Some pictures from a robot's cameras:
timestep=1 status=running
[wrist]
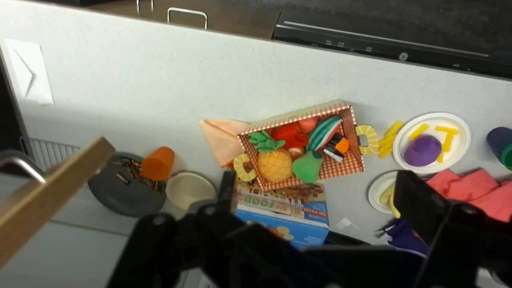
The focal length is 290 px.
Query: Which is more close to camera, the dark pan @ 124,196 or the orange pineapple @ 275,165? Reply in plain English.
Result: In the comparison between the dark pan @ 124,196 and the orange pineapple @ 275,165, the closer to the camera is the orange pineapple.
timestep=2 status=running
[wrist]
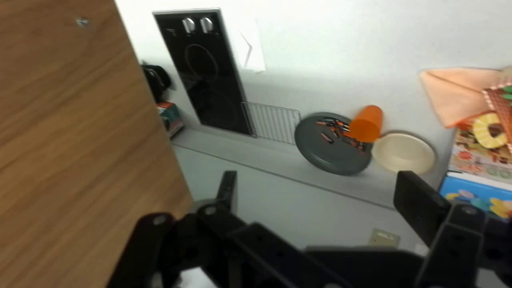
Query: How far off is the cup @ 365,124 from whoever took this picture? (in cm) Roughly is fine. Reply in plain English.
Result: The distance between the lens and the cup @ 365,124 is 74 cm.
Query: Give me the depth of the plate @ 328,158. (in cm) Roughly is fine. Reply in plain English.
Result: Looking through the camera, the plate @ 328,158 is about 99 cm away.
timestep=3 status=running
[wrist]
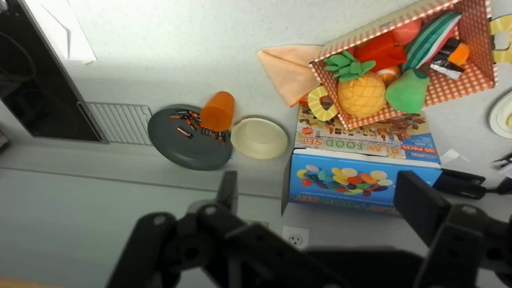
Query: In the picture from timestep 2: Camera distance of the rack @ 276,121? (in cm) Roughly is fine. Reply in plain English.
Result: The rack @ 276,121 has a depth from the camera of 104 cm.
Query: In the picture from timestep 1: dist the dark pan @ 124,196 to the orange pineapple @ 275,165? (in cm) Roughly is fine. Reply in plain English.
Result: Measured point to point, the dark pan @ 124,196 and the orange pineapple @ 275,165 are 55 cm apart.
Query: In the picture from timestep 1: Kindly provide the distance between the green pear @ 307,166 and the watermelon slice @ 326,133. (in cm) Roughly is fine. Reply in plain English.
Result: The watermelon slice @ 326,133 lies at a distance from the green pear @ 307,166 of about 9 cm.
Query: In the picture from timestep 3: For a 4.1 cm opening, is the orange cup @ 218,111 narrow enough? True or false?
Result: False
